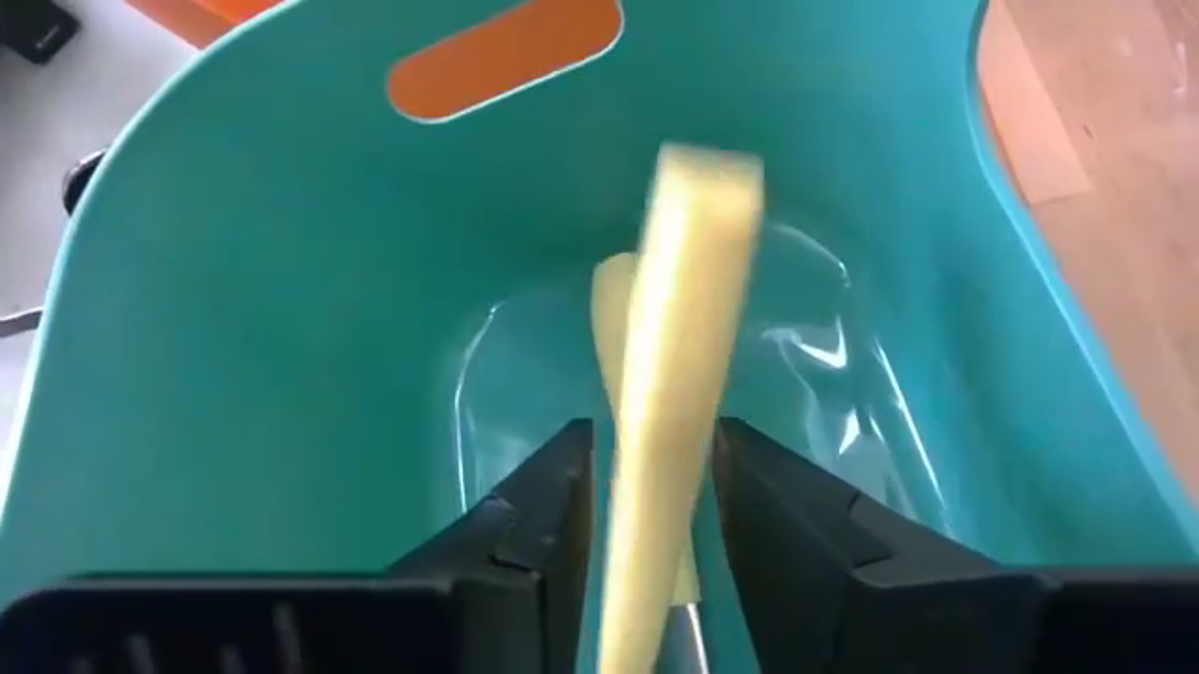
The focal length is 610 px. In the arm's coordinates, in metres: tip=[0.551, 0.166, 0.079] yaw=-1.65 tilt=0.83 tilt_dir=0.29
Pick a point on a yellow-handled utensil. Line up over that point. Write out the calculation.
Yellow-handled utensil: at (667, 375)
Where the gripper would land: (659, 447)
Offset right in the image ≈ 0.005 m
Offset up in the image ≈ 0.008 m
Image right, in the arm's axes = (cos(yaw), sin(yaw)) = (cos(-1.65), sin(-1.65)) = (-0.079, -0.997)
Image up, in the arm's axes = (-sin(yaw), cos(yaw)) = (0.997, -0.079)
Move = offset right × image right + offset up × image up = 0.005 × (-0.079, -0.997) + 0.008 × (0.997, -0.079) = (0.008, -0.006) m
New position = tip + move = (0.551, 0.166) + (0.008, -0.006) = (0.559, 0.160) m
Length of the move = √(0.008² + (-0.006)²) = 0.010 m
Lined up before the move (within 0.02 m)? 0.010 < 0.02, so yes
